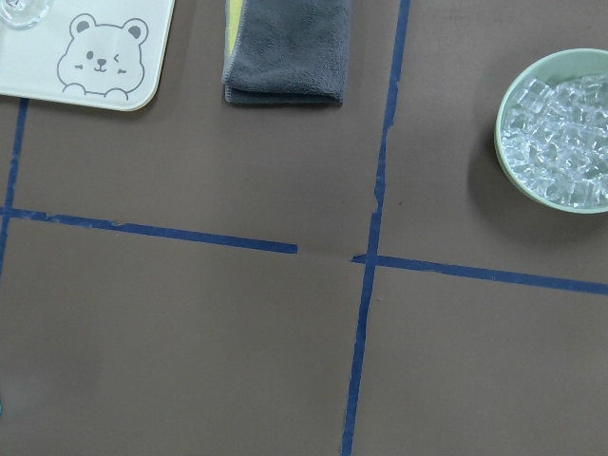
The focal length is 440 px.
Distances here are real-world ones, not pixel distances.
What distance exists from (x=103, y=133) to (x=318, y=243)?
0.852 ft

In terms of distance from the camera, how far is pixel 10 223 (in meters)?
0.48

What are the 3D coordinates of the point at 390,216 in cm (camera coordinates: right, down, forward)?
(8.3, -1.0, 42.3)

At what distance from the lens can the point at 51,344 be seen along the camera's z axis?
1.511 ft

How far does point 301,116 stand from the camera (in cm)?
44.2

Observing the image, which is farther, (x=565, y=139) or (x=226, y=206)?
(x=226, y=206)

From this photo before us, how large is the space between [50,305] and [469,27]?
0.51 meters

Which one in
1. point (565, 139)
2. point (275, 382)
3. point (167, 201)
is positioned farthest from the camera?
point (167, 201)

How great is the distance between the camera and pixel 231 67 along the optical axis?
1.410 ft

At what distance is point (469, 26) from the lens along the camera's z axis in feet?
1.40

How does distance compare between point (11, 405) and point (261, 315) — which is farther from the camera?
point (11, 405)

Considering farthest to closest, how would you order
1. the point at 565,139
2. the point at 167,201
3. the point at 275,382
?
the point at 167,201
the point at 275,382
the point at 565,139

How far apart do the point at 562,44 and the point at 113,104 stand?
45.2 cm

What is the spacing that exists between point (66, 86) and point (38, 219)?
147 mm

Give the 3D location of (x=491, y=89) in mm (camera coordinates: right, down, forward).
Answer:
(178, -131, 419)

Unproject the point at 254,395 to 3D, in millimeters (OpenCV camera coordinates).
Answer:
(-50, 165, 429)

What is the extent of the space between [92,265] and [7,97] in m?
0.22

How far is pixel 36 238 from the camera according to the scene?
1.545 feet

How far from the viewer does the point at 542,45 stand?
415 mm

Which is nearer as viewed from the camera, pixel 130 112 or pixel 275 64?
pixel 275 64

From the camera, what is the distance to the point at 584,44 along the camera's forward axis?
1.348 feet

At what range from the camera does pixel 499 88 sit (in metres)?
0.42

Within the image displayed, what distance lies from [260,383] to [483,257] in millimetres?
244
